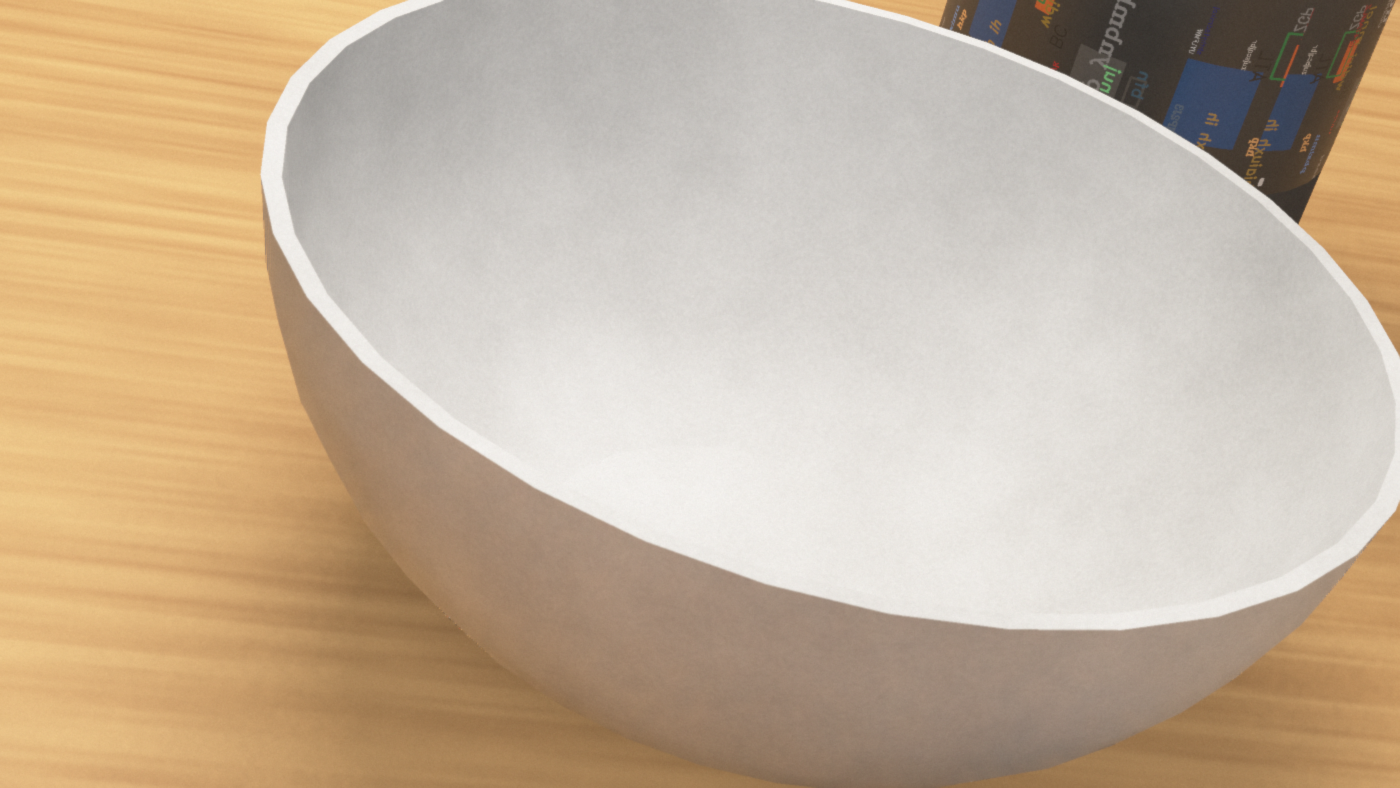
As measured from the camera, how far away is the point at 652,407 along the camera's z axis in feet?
1.438

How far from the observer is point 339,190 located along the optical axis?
0.390 metres

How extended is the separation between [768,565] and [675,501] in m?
0.021

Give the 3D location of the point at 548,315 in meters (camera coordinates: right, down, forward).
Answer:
(-0.027, -0.014, 0.435)

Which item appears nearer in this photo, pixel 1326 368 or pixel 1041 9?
pixel 1326 368

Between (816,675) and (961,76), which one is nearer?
(816,675)

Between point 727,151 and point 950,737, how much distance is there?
16.3cm

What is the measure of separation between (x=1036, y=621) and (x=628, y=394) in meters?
0.150

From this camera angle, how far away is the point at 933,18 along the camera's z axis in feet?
2.063

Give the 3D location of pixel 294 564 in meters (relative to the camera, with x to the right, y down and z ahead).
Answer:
(-0.066, 0.028, 0.389)

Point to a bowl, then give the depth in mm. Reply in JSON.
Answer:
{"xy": [816, 378], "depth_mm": 449}

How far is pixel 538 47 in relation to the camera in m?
0.427

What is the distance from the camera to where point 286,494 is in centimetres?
40.3

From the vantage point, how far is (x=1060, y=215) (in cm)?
44.3

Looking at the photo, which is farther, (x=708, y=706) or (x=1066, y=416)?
(x=1066, y=416)

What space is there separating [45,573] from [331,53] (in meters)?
0.093

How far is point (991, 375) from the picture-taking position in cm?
44.4

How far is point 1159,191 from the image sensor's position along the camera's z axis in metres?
0.432
